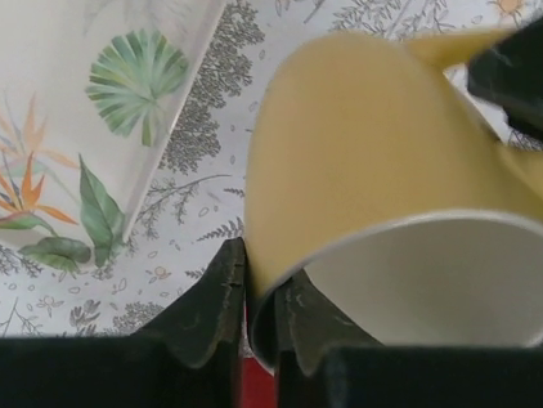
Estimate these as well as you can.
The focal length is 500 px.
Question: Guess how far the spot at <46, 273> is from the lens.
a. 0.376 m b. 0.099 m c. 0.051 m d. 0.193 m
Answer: a

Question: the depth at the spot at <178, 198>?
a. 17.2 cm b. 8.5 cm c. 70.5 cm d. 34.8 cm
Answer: d

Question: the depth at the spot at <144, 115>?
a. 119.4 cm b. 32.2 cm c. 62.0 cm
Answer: b

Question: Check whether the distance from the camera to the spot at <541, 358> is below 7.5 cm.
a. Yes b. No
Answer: a

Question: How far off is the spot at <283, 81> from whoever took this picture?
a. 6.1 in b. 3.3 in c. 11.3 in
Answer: a

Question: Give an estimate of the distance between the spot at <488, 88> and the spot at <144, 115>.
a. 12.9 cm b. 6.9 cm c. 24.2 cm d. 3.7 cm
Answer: c

